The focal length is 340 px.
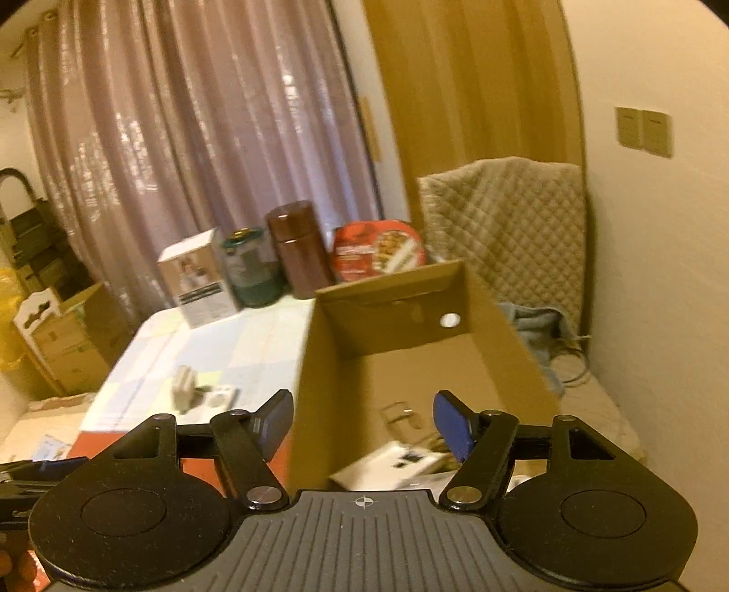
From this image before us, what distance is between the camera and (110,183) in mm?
1350

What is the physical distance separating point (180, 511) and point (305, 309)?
66.4 centimetres

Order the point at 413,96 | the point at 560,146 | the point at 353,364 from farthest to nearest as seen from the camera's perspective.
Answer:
the point at 560,146
the point at 413,96
the point at 353,364

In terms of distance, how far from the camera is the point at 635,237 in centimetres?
58.9

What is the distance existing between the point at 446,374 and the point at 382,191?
1.05 meters

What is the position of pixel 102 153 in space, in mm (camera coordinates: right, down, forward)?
(-1365, -853, 1256)

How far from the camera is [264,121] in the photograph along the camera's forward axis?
1.31 m

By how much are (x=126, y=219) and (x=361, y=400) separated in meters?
1.74

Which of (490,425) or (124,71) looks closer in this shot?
(490,425)

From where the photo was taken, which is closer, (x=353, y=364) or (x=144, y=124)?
(x=353, y=364)

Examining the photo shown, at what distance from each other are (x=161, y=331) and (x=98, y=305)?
674mm

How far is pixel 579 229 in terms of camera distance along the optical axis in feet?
2.32

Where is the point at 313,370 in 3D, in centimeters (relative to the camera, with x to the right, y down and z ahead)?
(-5.5, 6.0, 37.6)

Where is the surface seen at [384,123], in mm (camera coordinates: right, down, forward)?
(53, -467, 736)

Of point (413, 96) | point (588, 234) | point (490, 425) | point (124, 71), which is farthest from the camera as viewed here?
point (124, 71)

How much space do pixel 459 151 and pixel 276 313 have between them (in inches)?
21.46

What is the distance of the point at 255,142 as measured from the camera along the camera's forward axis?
136.0 cm

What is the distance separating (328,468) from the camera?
333 millimetres

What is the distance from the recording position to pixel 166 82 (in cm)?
109.5

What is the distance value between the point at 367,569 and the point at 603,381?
42.34 inches

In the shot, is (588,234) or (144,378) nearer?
(144,378)

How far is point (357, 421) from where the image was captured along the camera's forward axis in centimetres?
42.9

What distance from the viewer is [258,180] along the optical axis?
1.46 meters
